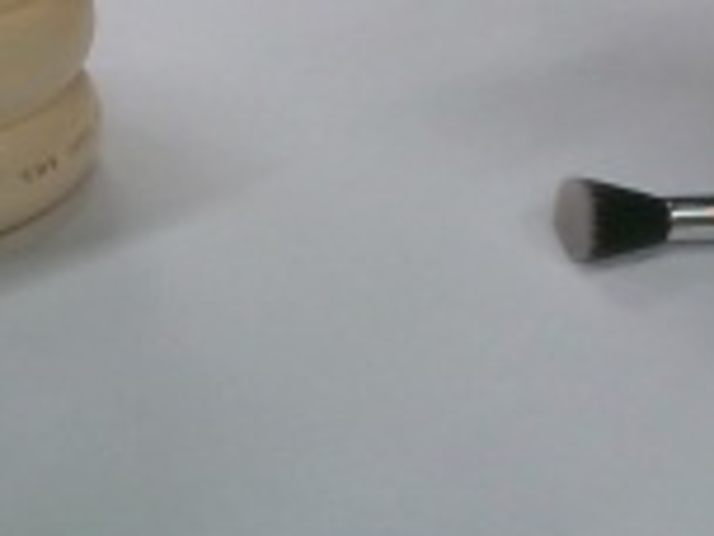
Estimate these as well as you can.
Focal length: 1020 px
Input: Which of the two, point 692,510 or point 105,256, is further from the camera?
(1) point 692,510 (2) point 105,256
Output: 2
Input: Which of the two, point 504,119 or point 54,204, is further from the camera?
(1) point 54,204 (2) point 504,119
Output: 2
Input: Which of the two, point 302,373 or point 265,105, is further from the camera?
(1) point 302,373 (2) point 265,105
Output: 2
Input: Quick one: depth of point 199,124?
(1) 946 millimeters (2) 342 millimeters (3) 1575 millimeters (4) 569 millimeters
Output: 2
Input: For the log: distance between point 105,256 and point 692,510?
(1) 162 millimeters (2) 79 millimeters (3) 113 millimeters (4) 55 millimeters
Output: 1
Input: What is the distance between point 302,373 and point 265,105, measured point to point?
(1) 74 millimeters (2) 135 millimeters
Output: 2
